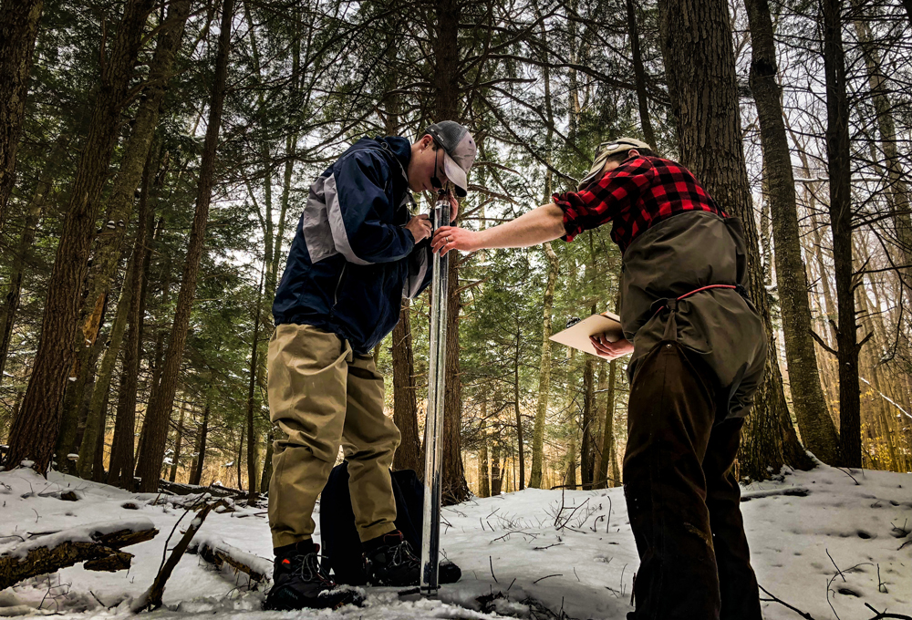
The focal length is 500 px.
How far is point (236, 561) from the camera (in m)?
2.217
